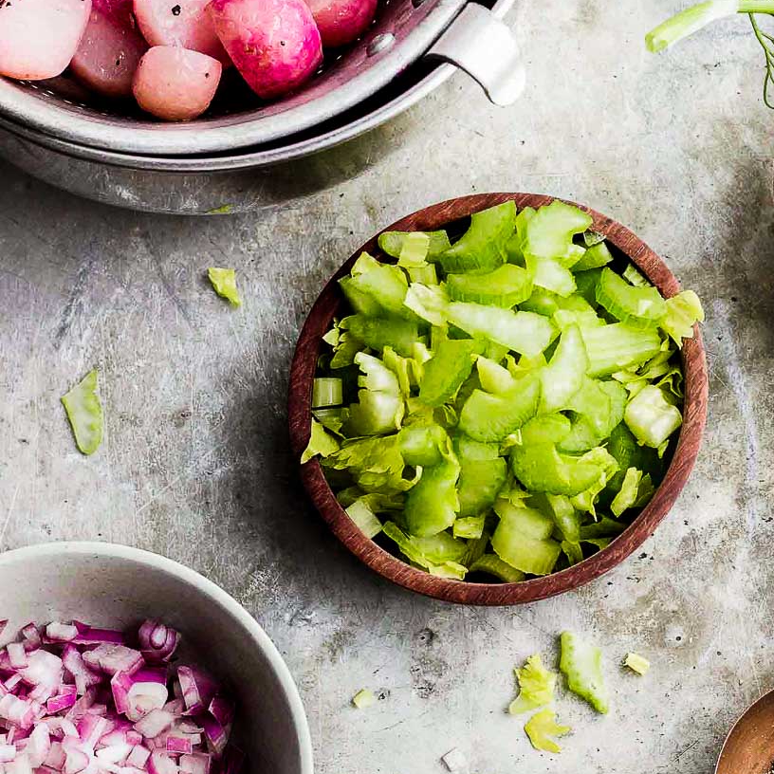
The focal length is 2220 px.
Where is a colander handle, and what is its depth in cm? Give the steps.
Location: (484, 53)
Opposite edges: (456, 19), (518, 98)
Span in the image = √((518 - 456)² + (98 - 19)²) = 100 px
Actual span ≈ 2.3 cm
Depth = focal length × actual span / span in the image = 2220 × 2.3 / 100 = 51.1 cm
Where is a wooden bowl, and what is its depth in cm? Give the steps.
Location: (527, 584)
Opposite edges: (292, 451), (705, 390)
Span in the image = √((705 - 292)² + (451 - 390)²) = 417 px
Actual span ≈ 10.9 cm
Depth = focal length × actual span / span in the image = 2220 × 10.9 / 417 = 58.0 cm
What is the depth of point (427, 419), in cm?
57.4
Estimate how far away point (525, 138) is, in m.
0.63
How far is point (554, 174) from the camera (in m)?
0.63
